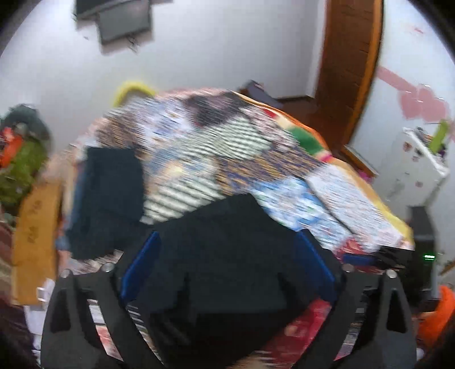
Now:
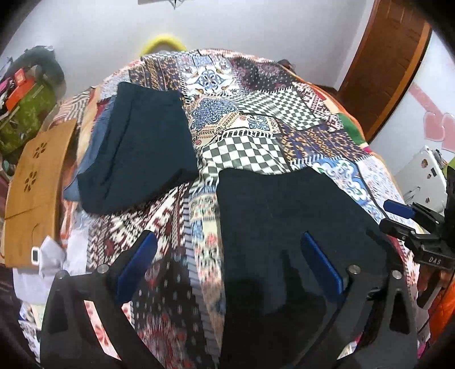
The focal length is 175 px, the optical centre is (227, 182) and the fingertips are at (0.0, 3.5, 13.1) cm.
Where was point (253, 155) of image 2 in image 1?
[186, 199]
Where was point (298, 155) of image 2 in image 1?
[235, 188]
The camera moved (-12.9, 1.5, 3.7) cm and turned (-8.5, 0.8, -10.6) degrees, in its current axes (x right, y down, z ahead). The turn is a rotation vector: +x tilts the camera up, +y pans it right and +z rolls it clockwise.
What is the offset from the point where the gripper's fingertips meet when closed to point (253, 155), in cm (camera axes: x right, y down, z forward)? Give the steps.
Same point in image 1: (186, 199)
Lens distortion: small
Corrected for the turn = (186, 199) rotated by (8.5, -0.8, 10.6) degrees = (183, 165)
Disparity in x = 183 − 253 = -70 px
Pixels from centre = 183 − 227 = -44 px
Depth = (focal length × move right − pixels from centre × move ahead) ÷ disparity = (175 × (-12.9) − (-44) × 3.7) ÷ (-70) = (-2257.5 − (-162.8)) ÷ (-70) = -2094.7 ÷ (-70) = 29.9 cm
Right of the camera ≈ 4.4 cm
Down from the camera ≈ -4.8 cm
Offset = (right, down, depth) − fingertips = (4.4, -4.8, 29.9) − (0.0, 3.5, 13.1) = (4.4, -8.3, 16.8) cm
Between the fingers? no
